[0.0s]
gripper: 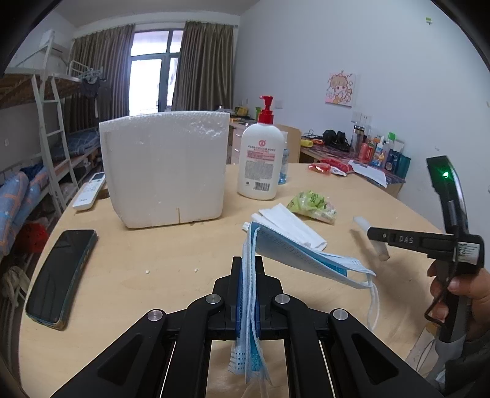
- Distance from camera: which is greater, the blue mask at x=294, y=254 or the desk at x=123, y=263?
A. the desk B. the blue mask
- A.
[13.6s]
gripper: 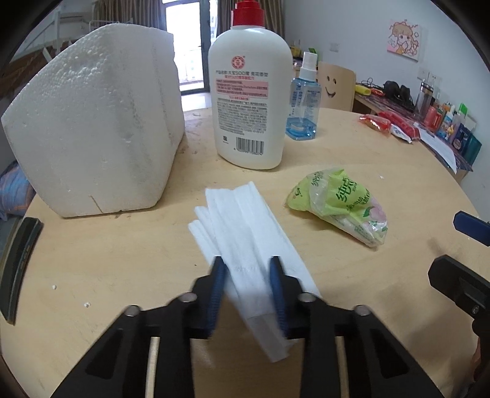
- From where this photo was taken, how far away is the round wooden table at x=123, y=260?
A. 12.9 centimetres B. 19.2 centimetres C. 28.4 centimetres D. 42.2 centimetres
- A.
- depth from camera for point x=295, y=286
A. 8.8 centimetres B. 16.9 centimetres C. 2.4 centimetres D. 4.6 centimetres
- A.
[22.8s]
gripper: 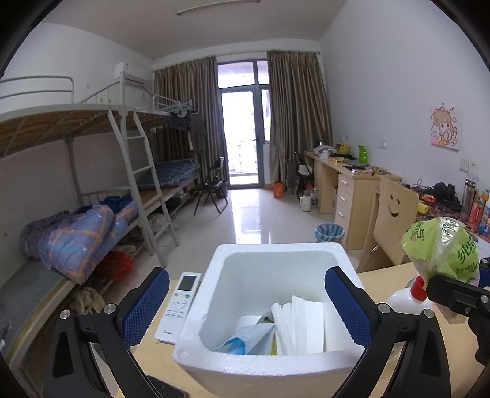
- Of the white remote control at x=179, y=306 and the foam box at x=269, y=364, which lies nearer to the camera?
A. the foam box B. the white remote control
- A.
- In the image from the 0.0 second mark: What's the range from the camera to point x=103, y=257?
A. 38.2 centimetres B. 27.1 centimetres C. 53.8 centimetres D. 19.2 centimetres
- D.
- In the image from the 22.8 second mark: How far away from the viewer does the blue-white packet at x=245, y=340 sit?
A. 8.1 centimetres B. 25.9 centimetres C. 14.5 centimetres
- C.
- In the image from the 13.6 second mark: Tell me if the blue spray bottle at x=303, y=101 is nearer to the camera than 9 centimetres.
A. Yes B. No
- B.
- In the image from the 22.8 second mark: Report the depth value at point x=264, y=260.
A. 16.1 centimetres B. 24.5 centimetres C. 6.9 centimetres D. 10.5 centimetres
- B.
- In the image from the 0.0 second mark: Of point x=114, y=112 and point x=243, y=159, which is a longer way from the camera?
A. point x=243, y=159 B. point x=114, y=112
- B.
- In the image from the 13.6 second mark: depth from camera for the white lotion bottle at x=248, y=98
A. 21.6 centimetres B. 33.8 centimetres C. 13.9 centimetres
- C.
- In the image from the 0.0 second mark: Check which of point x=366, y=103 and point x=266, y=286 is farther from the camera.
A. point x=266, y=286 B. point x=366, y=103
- B.
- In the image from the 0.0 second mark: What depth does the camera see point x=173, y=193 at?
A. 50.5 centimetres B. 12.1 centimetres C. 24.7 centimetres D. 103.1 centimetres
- C.
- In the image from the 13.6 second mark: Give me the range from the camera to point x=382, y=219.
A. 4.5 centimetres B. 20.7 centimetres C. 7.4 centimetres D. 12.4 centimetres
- D.
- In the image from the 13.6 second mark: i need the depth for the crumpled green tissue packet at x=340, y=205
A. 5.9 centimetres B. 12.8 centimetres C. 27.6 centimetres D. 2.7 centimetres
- B.
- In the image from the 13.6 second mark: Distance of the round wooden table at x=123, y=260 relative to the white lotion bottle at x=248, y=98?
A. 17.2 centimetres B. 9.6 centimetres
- A.
